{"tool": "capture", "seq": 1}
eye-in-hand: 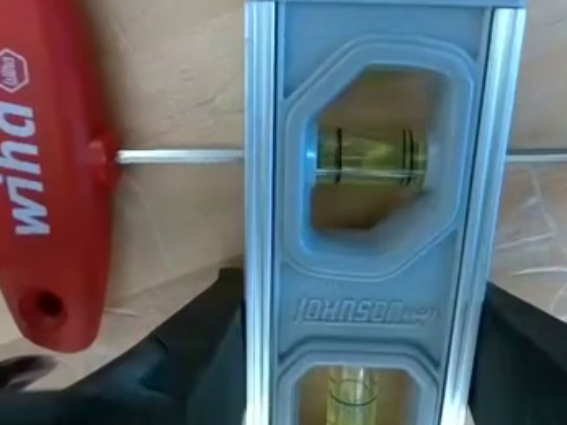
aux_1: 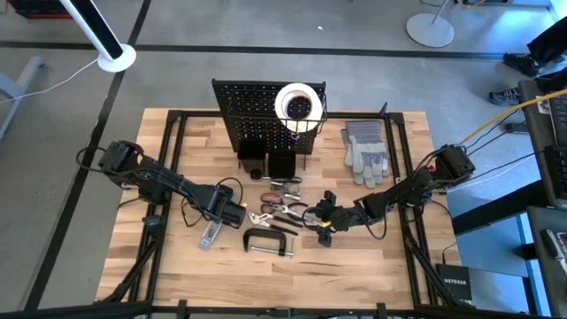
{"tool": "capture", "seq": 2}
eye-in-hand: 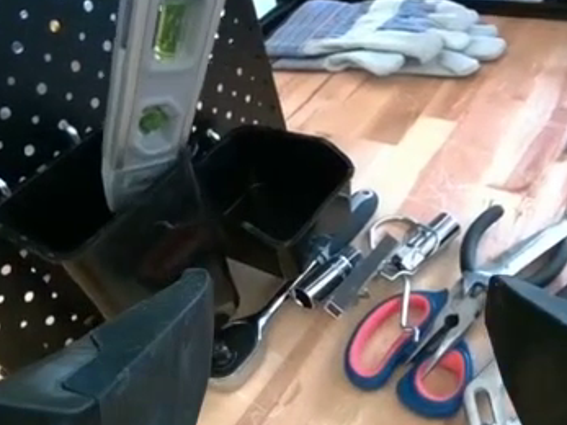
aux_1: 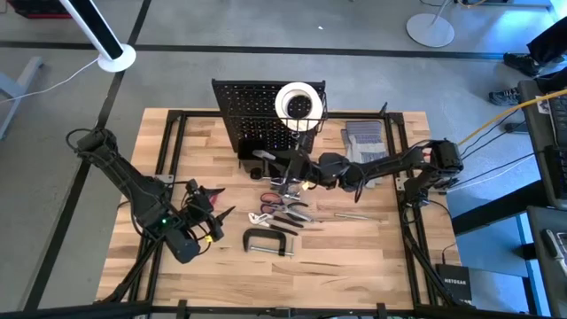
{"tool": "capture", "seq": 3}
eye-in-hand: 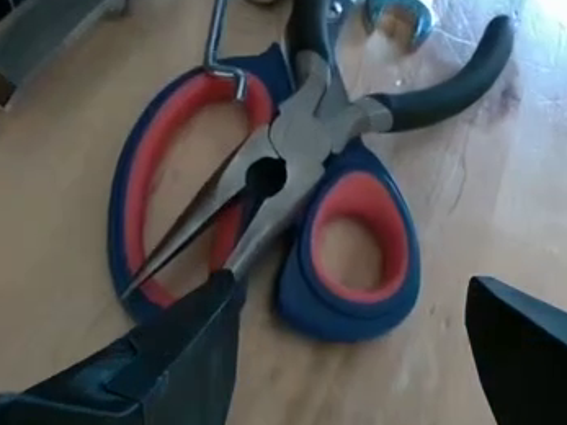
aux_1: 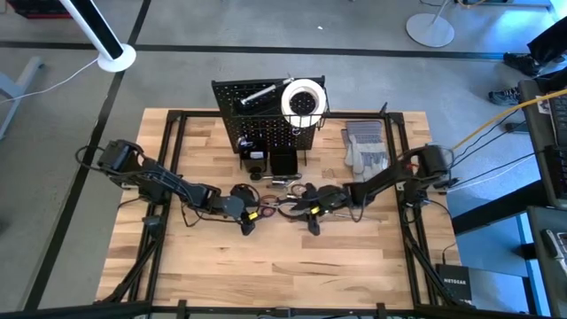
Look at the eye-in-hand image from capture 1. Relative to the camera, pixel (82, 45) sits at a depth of 9.0 cm.
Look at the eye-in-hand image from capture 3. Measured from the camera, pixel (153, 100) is 14.9 cm away.
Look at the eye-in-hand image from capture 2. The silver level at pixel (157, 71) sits 24.3 cm from the camera.
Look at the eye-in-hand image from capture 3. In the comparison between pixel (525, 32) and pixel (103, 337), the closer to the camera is pixel (103, 337).
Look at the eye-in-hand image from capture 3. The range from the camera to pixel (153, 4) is 16.7 cm.
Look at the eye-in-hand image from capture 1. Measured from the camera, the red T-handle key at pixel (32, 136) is 8.7 cm away.
